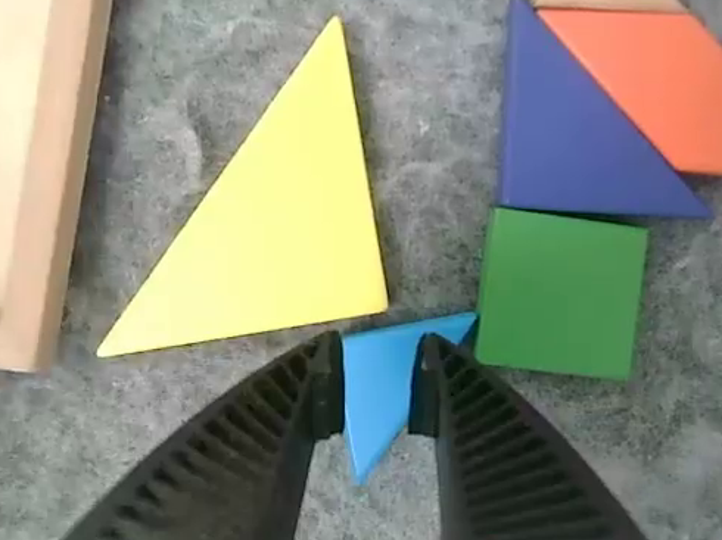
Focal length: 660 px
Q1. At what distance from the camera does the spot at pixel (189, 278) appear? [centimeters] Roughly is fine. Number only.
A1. 16

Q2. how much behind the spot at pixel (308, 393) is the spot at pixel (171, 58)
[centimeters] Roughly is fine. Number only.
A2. 5

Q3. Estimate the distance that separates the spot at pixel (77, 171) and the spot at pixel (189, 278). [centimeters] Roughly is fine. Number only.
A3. 4

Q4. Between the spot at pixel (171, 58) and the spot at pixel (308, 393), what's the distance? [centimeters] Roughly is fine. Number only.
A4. 10

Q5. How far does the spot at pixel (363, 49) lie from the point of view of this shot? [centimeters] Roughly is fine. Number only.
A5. 16

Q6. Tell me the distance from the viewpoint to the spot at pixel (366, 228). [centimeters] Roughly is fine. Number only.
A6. 15

